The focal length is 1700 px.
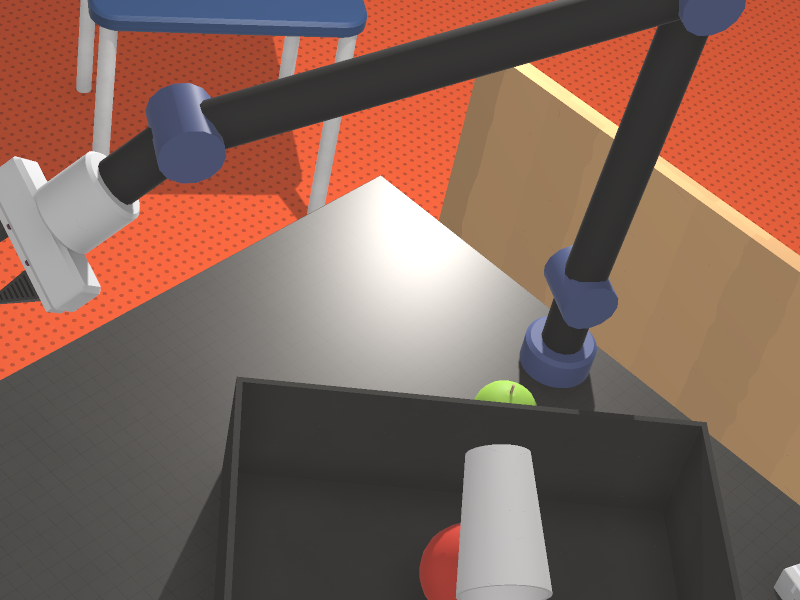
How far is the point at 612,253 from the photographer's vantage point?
1506 mm

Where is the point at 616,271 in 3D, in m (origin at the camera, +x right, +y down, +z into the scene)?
(0.230, -0.030, 1.806)

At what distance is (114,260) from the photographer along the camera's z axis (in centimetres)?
288.0

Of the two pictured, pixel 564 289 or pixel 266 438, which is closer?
pixel 266 438

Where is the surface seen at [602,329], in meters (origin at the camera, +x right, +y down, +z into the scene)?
(0.222, 0.032, 1.861)

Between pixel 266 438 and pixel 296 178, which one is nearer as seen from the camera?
pixel 266 438

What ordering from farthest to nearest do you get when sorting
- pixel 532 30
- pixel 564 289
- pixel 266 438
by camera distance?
1. pixel 564 289
2. pixel 266 438
3. pixel 532 30

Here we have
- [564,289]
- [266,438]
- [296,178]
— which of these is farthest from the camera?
[296,178]

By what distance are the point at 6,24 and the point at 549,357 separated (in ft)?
6.573

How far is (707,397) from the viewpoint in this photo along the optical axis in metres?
1.791

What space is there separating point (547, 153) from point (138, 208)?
601mm

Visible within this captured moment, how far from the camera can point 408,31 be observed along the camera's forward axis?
349.1 cm

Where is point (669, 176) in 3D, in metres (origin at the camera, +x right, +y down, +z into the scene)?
(0.269, -0.123, 1.699)

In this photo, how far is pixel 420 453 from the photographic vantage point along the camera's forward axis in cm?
145.5

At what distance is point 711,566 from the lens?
4.524ft

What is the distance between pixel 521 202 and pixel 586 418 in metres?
0.484

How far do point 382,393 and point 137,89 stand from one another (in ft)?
6.329

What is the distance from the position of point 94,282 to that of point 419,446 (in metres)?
0.315

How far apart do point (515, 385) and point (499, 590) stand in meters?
0.243

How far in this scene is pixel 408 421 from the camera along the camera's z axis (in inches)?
56.11

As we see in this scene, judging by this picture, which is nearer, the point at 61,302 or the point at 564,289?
the point at 61,302

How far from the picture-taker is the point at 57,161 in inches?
119.28

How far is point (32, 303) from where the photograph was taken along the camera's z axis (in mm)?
2778
